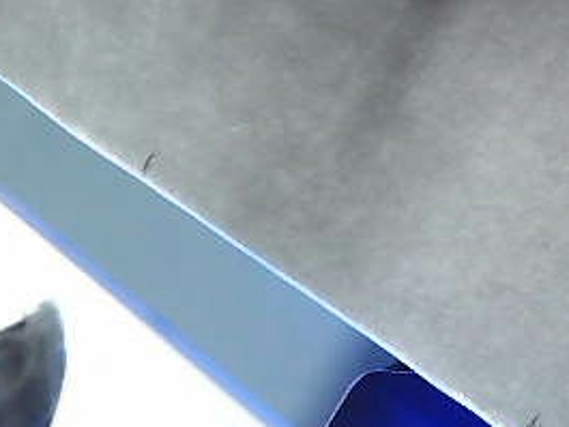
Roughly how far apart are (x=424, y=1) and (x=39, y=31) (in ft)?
0.726

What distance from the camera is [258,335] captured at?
1.268 metres

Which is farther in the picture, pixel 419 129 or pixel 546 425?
pixel 419 129

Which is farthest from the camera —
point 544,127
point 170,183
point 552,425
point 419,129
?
point 170,183

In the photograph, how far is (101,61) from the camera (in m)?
0.494

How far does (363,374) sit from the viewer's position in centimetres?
110.0

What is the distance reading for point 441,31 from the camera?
0.394 m

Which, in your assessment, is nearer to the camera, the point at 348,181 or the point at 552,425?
the point at 552,425

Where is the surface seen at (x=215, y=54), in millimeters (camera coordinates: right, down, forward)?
(-32, -74, 456)

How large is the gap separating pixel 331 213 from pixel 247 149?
5.5 centimetres

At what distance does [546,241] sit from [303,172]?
0.113 meters

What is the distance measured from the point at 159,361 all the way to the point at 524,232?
0.169m

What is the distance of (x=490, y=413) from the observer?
34.8cm

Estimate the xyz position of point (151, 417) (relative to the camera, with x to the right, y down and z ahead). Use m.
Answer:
(-0.055, 0.085, 0.423)

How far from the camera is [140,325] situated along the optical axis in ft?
1.438

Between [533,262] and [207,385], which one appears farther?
[207,385]

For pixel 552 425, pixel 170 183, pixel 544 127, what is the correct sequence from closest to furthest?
pixel 552 425
pixel 544 127
pixel 170 183

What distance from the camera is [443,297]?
0.368 metres

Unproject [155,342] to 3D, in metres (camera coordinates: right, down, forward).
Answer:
(-0.055, 0.055, 0.431)

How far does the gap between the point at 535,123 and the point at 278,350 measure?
3.001 ft

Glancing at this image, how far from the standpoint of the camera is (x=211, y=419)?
40.7 cm

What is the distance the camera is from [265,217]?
16.53 inches

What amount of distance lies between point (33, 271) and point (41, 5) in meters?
0.146
